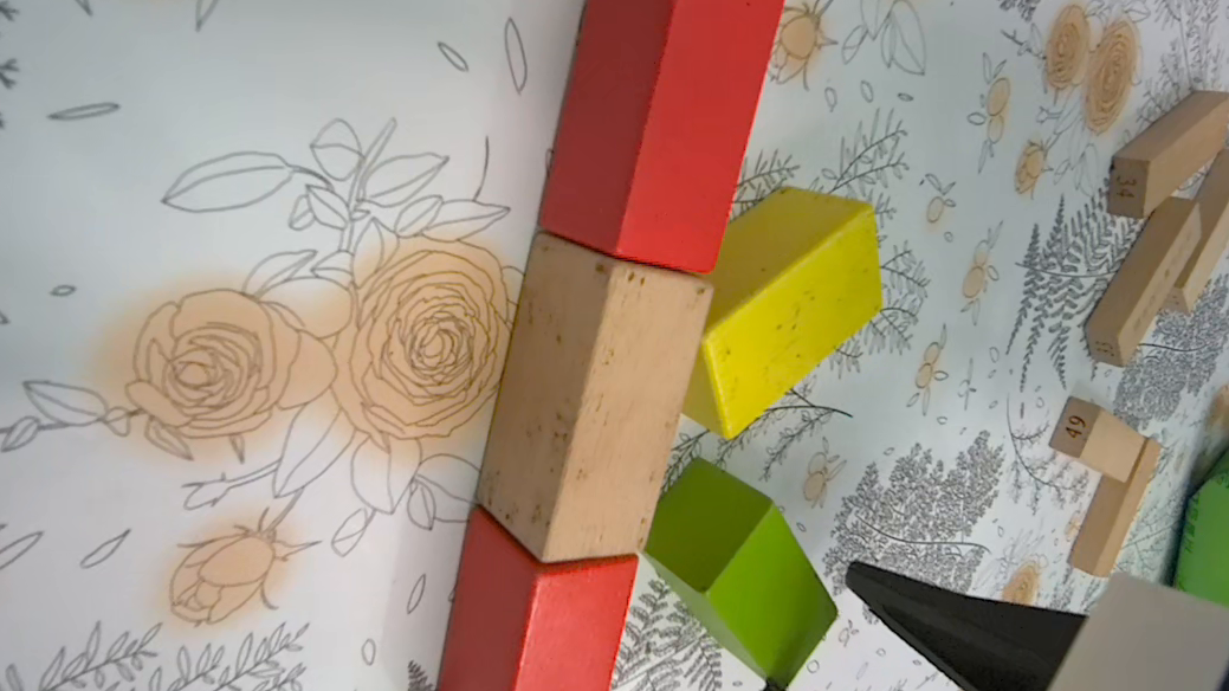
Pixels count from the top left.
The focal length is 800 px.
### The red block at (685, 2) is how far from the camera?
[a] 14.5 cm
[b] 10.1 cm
a

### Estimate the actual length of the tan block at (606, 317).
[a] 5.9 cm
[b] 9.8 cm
a

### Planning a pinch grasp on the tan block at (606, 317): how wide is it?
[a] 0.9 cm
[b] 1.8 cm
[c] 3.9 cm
c

